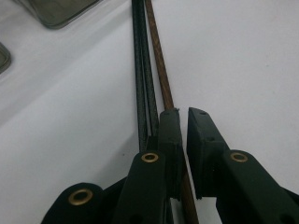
**Estimate the distance that separates the brown chopstick at pixel (159, 70) and point (37, 212). I need it in centimetres. Leave out the unit.**
10.8

**When you look at this picture and think about how far things are from the camera, which would you say is nearer, point (37, 212) or the brown chopstick at pixel (159, 70)?**
point (37, 212)

**If I'm looking through this camera, how far away is point (264, 71) (centimetres)? Leave out the unit.**
14.1

**Given point (128, 16) and point (124, 144), return the one farther from the camera.**
point (128, 16)

**Can you see whether point (183, 118) or point (279, 38) is farther from the camera?**
point (279, 38)

